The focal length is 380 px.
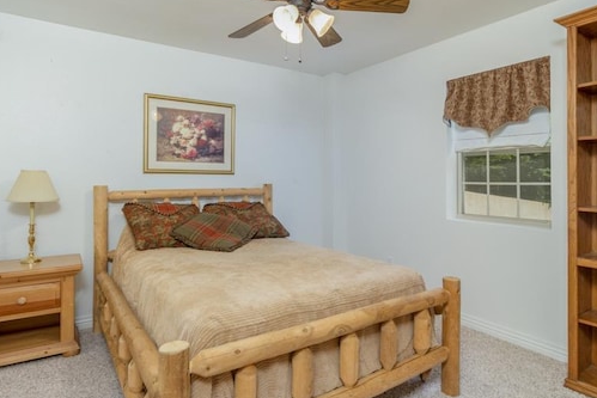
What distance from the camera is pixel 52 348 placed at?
101 inches

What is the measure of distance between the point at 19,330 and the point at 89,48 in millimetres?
2217

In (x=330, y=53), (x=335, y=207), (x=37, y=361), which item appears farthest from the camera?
(x=335, y=207)

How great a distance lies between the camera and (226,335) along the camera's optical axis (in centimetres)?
149

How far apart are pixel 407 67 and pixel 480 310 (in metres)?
2.25

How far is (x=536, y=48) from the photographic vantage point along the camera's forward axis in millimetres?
2662

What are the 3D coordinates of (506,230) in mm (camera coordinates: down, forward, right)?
(233, 2910, 1579)

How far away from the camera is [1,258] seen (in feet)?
9.20

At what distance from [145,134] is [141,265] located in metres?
1.42

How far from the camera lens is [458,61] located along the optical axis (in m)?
3.17

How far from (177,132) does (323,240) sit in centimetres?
199

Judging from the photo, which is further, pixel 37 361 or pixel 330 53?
pixel 330 53

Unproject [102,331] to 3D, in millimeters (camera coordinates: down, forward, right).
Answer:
(1024, 2994, -1519)

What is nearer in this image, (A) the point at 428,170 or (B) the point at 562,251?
(B) the point at 562,251

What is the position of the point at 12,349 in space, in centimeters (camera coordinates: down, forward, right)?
(98, 252, -186)

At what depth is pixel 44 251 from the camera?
2945 millimetres

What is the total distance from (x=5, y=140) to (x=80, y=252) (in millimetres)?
1003

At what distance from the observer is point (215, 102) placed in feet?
12.0

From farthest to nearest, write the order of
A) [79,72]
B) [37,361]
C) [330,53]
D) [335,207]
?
[335,207] → [330,53] → [79,72] → [37,361]

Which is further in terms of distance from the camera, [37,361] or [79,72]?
[79,72]

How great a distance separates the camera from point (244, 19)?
2814 mm

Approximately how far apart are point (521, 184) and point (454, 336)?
4.74ft

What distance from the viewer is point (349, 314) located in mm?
1739
